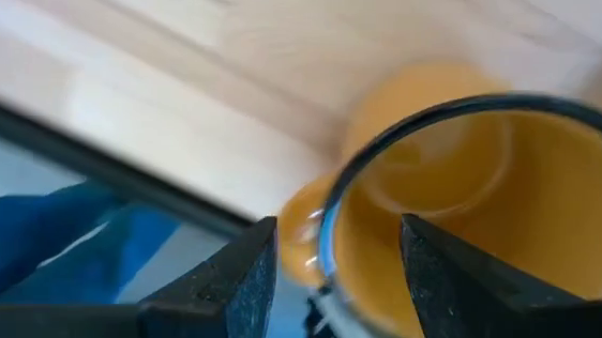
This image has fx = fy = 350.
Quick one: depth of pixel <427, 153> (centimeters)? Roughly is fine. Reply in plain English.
Looks like 19 centimeters.
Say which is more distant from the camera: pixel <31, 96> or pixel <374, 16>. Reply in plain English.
Pixel <31, 96> is farther.
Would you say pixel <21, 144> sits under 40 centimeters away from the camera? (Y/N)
Y
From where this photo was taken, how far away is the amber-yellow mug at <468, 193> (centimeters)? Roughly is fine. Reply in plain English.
About 19 centimeters from the camera.
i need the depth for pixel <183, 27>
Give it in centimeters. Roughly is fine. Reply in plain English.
About 19 centimeters from the camera.
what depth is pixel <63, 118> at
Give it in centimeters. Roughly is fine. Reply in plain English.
Approximately 23 centimeters.
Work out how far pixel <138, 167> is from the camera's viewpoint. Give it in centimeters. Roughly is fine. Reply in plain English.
It's 24 centimeters away.
